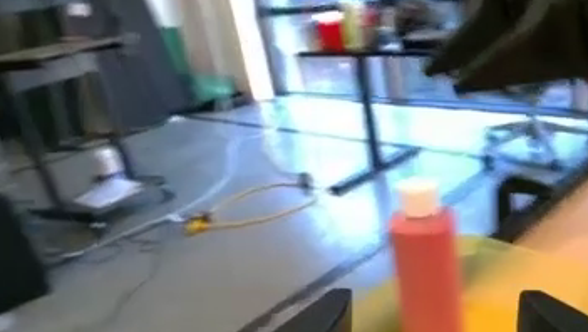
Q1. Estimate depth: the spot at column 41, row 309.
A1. Around 2.48 meters

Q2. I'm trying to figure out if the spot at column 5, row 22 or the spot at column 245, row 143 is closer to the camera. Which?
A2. The spot at column 5, row 22

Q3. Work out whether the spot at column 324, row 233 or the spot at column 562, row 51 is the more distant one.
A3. The spot at column 324, row 233

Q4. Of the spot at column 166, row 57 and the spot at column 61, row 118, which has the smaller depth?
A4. The spot at column 61, row 118

